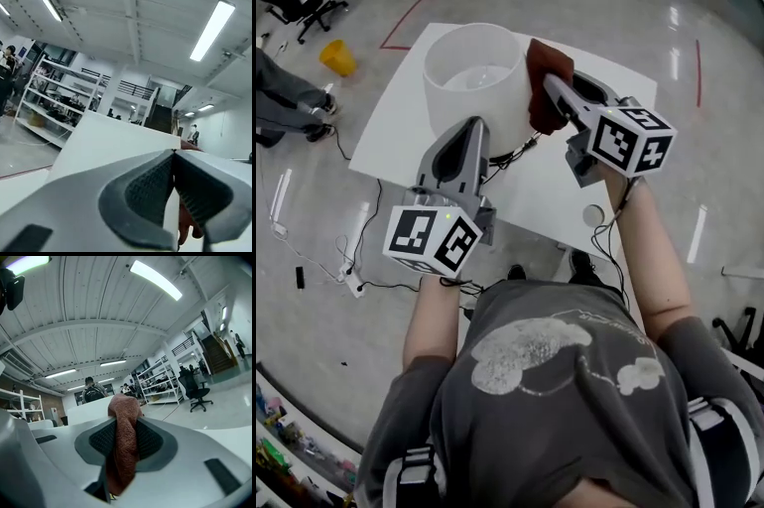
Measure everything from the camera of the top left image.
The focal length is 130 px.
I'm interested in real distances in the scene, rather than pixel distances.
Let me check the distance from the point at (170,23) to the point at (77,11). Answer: ~217 cm
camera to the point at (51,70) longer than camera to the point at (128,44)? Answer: Yes
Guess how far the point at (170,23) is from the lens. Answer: ~172 cm
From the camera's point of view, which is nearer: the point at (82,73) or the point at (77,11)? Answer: The point at (77,11)
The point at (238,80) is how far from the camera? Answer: ~232 cm
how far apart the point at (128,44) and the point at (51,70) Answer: ~251 cm
